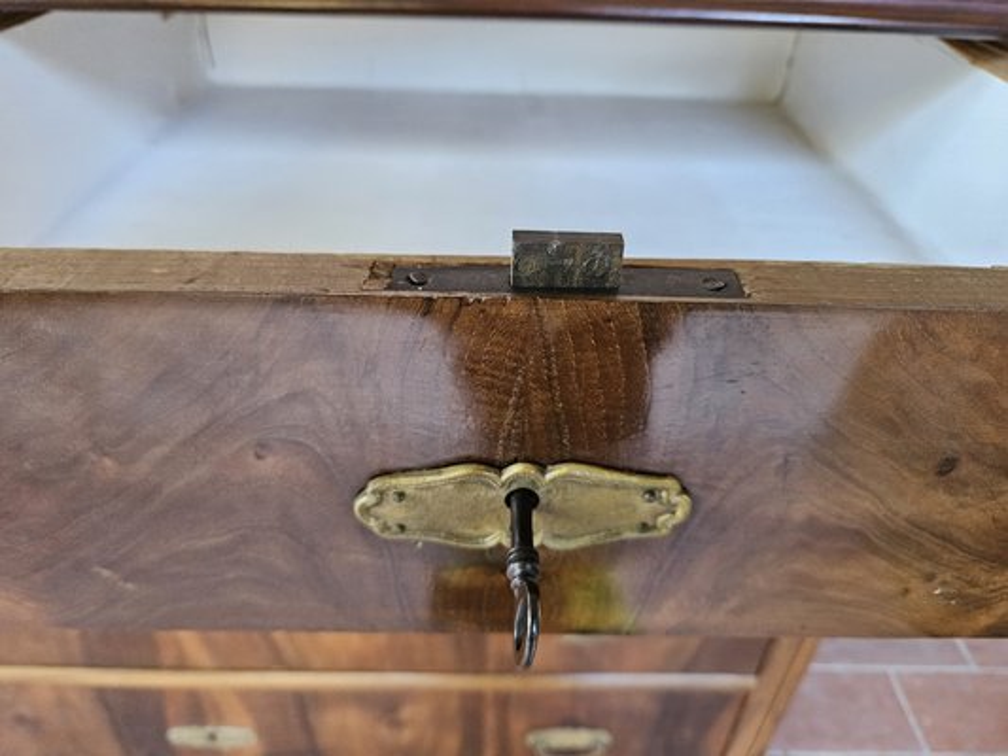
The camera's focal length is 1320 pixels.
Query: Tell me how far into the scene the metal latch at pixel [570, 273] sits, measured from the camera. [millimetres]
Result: ~288 millimeters
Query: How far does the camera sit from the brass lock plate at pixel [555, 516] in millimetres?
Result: ~324 millimeters
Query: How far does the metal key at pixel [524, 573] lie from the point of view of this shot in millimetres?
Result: ~309 millimeters
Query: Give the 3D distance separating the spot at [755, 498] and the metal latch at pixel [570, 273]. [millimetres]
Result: ~79 millimeters
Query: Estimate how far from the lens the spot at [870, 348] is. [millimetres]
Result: ~294 millimeters
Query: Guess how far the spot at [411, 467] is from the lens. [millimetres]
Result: ~314 millimeters
